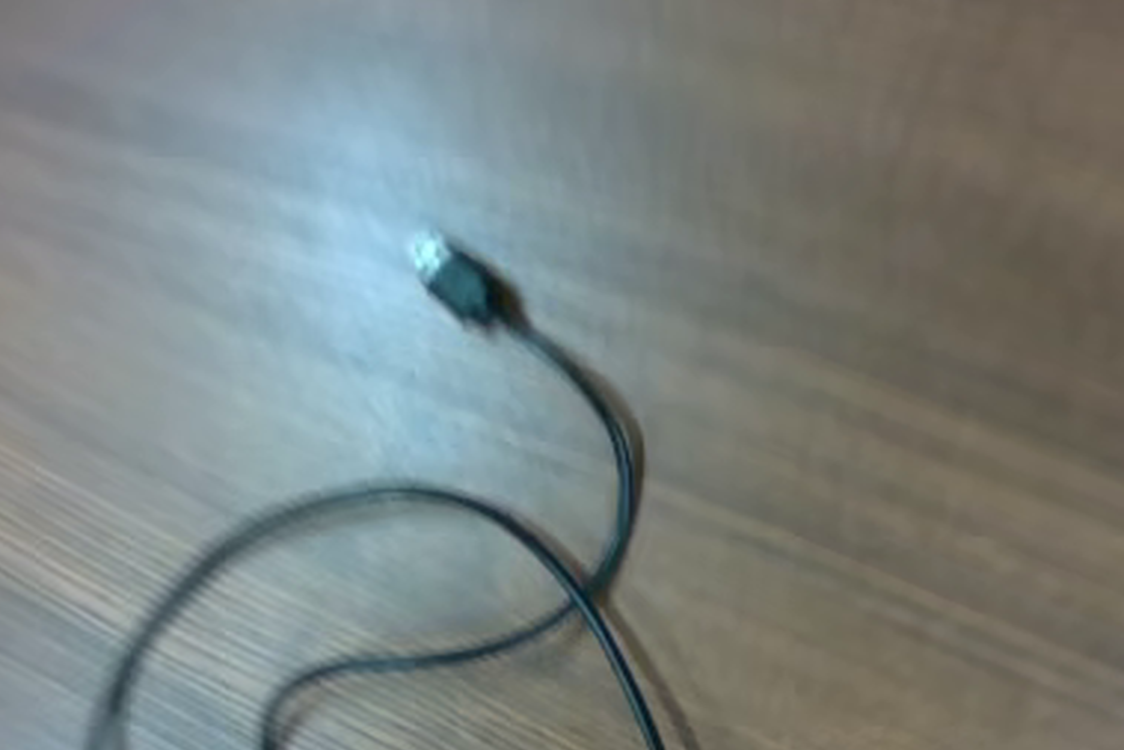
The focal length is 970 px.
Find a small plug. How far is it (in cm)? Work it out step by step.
Location: (464, 283)
Edge pixels: (414, 240), (510, 325)
Size in pixels = √((510 − 414)² + (325 − 240)²) = 128 px
Real size ≈ 3.6 cm
Depth = focal length × real size / size in pixels = 970 × 3.6 / 128 = 27.3 cm
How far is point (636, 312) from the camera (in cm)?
24.9
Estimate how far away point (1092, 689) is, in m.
0.218
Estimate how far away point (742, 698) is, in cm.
23.7
